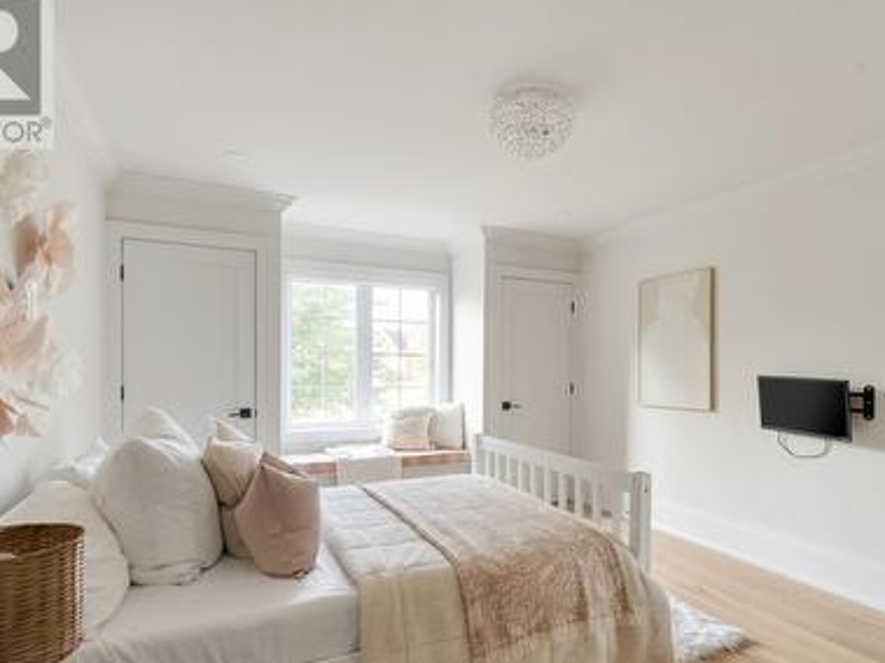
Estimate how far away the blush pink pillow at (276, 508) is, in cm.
174.2
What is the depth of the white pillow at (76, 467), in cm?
184.3
